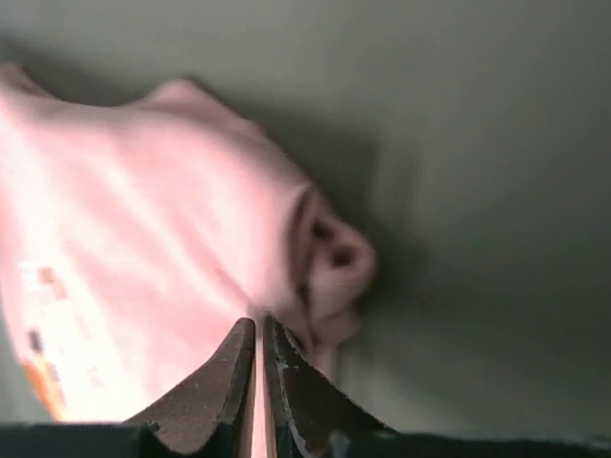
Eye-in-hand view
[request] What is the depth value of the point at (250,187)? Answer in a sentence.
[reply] From the lens, the point at (250,187) is about 5.1 inches away.
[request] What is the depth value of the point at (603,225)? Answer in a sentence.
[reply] From the lens, the point at (603,225) is about 3.7 inches away.
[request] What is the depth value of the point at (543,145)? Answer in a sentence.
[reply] From the lens, the point at (543,145) is about 3.8 inches away.
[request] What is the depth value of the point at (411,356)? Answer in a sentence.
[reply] From the lens, the point at (411,356) is about 5.1 inches away.
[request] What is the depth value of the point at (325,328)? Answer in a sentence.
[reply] From the lens, the point at (325,328) is about 5.3 inches away.
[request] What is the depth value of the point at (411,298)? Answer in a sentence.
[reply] From the lens, the point at (411,298) is about 4.9 inches away.
